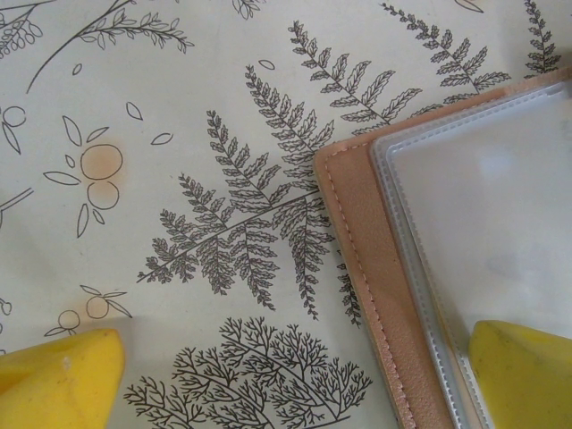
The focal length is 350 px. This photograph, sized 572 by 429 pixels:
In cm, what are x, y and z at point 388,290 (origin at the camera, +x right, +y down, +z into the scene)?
(2.9, 2.2, 10.0)

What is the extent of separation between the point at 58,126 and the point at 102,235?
0.036 m

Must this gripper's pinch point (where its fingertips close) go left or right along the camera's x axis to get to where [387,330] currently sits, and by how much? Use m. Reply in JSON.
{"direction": "right", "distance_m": 0.027}

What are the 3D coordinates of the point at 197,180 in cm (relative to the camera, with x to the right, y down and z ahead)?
(-2.7, -1.0, 10.4)

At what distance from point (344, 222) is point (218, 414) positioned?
0.067 metres

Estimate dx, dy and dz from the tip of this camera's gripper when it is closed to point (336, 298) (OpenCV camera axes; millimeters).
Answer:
(12, -10, 9)

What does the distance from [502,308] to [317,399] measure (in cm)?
6.1

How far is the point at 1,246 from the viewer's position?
103 mm

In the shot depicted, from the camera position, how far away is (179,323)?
102mm

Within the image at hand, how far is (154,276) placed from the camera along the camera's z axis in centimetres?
10.3

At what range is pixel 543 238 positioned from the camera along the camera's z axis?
0.102 metres

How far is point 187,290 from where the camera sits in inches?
4.04

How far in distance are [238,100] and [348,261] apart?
0.191 ft

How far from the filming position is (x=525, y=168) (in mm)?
102

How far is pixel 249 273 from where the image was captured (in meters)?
0.103

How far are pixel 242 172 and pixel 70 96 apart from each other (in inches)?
2.29

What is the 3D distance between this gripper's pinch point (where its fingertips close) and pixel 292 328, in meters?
0.009

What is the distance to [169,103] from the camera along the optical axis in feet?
0.346

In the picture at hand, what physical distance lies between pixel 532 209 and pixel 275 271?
0.078 metres

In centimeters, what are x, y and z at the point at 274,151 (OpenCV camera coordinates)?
(-0.4, -1.9, 10.5)

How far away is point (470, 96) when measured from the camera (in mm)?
106

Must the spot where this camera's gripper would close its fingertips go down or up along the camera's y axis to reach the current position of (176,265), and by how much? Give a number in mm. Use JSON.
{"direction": "up", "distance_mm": 19}
